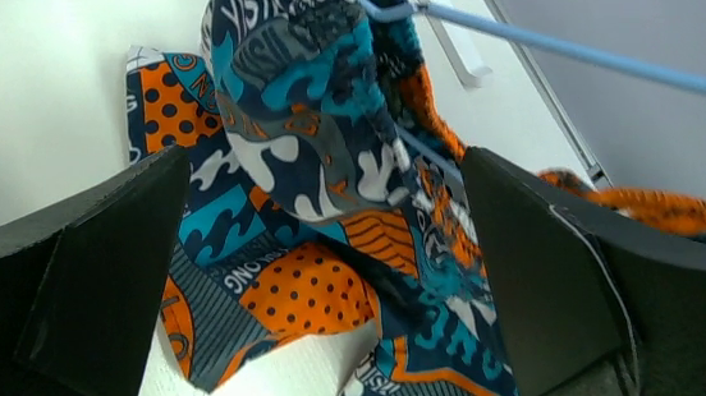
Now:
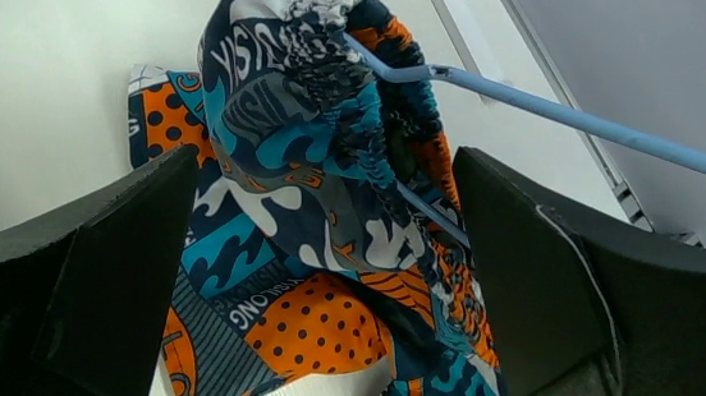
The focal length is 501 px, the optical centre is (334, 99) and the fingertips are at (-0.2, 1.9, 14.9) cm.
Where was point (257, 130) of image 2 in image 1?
[262, 75]
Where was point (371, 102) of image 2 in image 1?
[364, 37]
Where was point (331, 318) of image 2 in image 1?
[321, 281]
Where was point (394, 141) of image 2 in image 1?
[383, 81]
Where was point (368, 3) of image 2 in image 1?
out of view
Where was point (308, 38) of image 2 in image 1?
out of view
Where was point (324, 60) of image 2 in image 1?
[324, 2]
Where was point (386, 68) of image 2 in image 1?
[377, 10]
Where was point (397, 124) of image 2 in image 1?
[385, 67]
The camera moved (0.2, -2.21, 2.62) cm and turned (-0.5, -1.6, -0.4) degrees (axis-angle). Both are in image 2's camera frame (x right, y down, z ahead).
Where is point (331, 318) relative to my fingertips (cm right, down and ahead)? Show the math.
In image 1: (321, 281)
Lens distortion: small
Corrected for the turn = (321, 281) rotated by (0.5, 1.6, 0.4) degrees = (334, 276)
Disparity in y = 276 - 318 = -42 px
Pixels from centre = 276 - 99 = 177 px
Depth = (focal length · move down - pixels from centre · move ahead) / disparity = (501 · (-2.21) - 177 · 2.62) / (-42) = (-1107.21 - 463.74) / (-42) = -1570.95 / (-42) = 37.4 cm
Right of the camera ≈ -0.2 cm
Down from the camera ≈ 16.6 cm
From the fingertips = (right, down, depth) - fingertips = (-0.2, 16.6, 37.4) - (-0.2, 1.9, 14.9) = (0.0, 14.7, 22.5) cm
Would the fingertips close on that exact spot? no
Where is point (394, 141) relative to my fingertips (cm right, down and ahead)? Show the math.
In image 1: (383, 81)
Lens distortion: small
Corrected for the turn = (383, 81) rotated by (0.5, 1.6, 0.4) degrees = (397, 77)
Disparity in y = 77 - 141 = -64 px
Pixels from centre = 77 - 99 = -22 px
Depth = (focal length · move down - pixels from centre · move ahead) / disparity = (501 · (-2.21) - (-22) · 2.62) / (-64) = (-1107.21 - (-57.64)) / (-64) = -1049.57 / (-64) = 16.4 cm
Right of the camera = (x - centre x) · depth / focal length = (394 - 334) · 16.4 / 501 = 2.0 cm
Down from the camera = (y - centre y) · depth / focal length = (141 - 99) · 16.4 / 501 = 1.4 cm
From the fingertips = (right, down, depth) - fingertips = (2.0, 1.4, 16.4) - (-0.2, 1.9, 14.9) = (2.2, -0.5, 1.5) cm
Would the fingertips close on that exact spot? maybe
